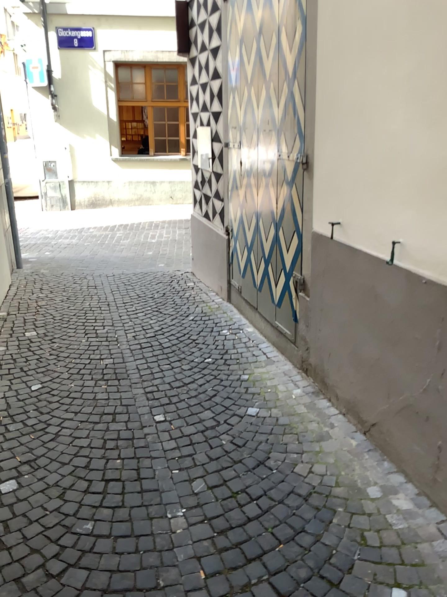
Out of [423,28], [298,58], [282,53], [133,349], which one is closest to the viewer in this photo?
[423,28]

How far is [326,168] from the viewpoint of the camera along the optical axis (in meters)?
2.75

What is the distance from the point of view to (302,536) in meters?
2.02

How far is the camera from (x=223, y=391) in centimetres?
323

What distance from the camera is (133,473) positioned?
7.92ft

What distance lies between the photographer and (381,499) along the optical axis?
2189mm

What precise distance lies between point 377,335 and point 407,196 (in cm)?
70

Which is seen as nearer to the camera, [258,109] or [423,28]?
[423,28]

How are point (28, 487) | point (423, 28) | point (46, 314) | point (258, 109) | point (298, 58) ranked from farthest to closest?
point (46, 314)
point (258, 109)
point (298, 58)
point (28, 487)
point (423, 28)

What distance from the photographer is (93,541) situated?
199 cm

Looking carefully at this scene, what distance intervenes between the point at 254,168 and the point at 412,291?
1.99 m

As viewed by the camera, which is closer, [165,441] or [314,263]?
[165,441]

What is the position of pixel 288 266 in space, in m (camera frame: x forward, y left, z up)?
(3.36, -0.45, 0.18)

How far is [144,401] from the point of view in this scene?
123 inches

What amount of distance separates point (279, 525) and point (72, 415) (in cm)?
141

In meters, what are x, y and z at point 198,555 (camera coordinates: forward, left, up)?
(1.95, 0.10, -1.03)

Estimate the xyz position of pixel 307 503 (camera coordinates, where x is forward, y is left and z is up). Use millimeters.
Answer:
(2193, -376, -938)

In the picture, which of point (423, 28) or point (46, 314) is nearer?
point (423, 28)

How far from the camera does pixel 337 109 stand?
254 cm

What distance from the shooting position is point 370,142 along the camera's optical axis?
229 centimetres

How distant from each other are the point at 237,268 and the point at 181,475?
231 cm

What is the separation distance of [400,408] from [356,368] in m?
0.40

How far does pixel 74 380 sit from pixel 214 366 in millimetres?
974
